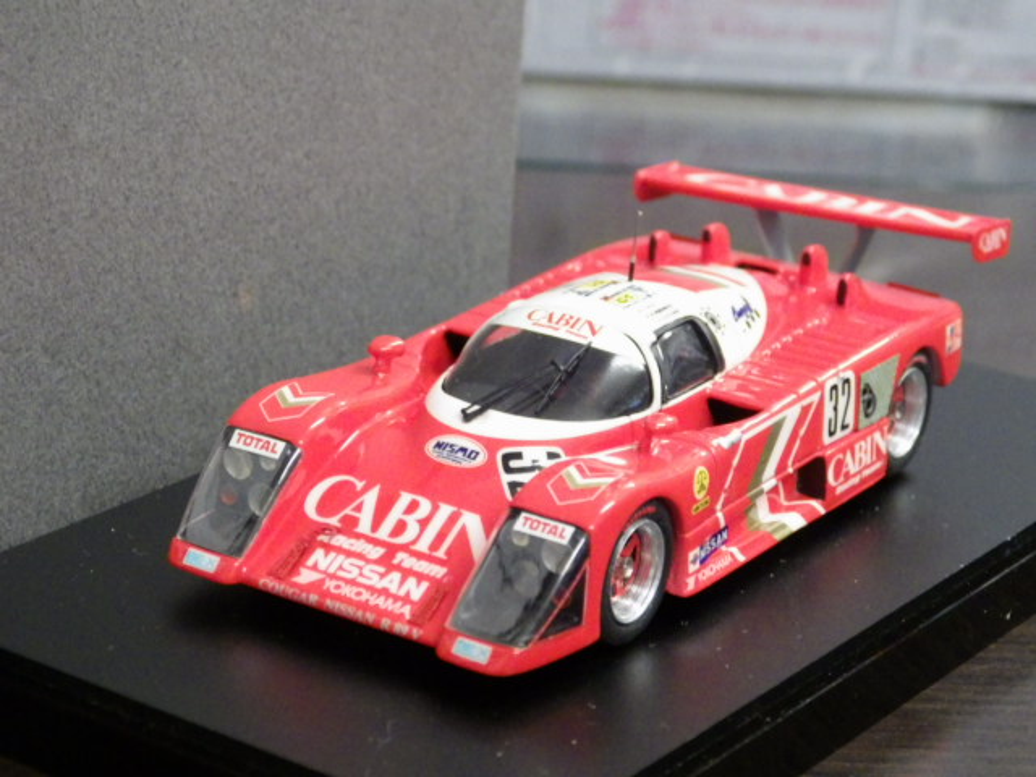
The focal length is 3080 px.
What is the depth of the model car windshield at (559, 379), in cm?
32.7
